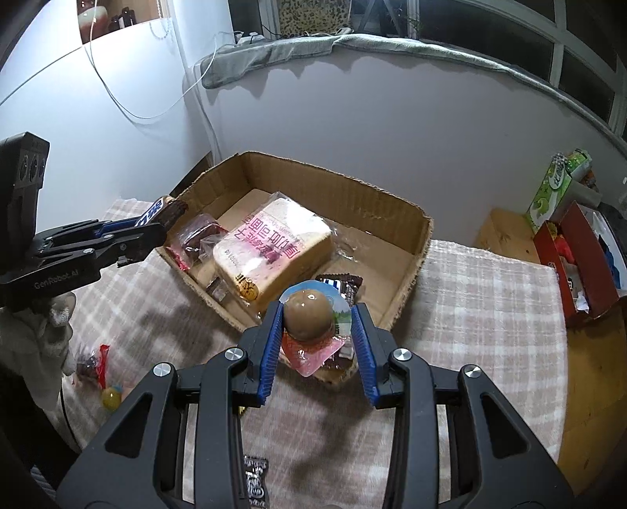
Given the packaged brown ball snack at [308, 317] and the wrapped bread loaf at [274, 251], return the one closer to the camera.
The packaged brown ball snack.

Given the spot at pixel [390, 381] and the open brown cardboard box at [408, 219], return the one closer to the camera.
The spot at pixel [390, 381].

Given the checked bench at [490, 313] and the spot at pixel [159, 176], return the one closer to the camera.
The checked bench at [490, 313].

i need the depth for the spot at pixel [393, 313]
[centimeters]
14.8 centimeters.

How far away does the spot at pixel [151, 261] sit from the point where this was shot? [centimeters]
27.5 centimeters.

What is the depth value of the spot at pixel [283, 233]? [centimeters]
22.3 centimeters.

